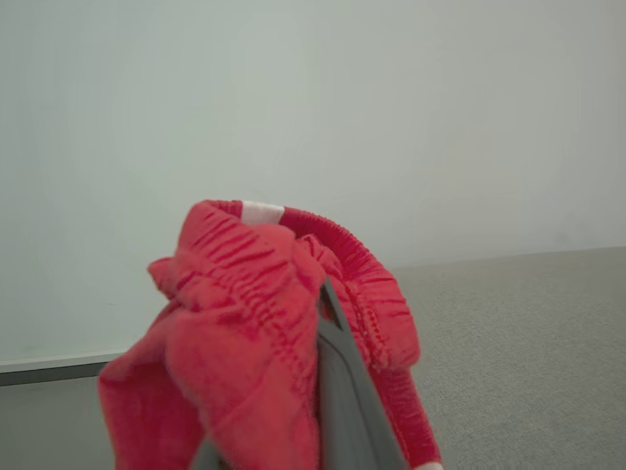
depth to the seat near (576, 339)	33 cm.
the point at (584, 199) camera depth	90 cm.
closer one (the point at (373, 75), the point at (570, 327))	The point at (570, 327).
depth excess of the point at (41, 251) over the point at (508, 294)	21 cm.
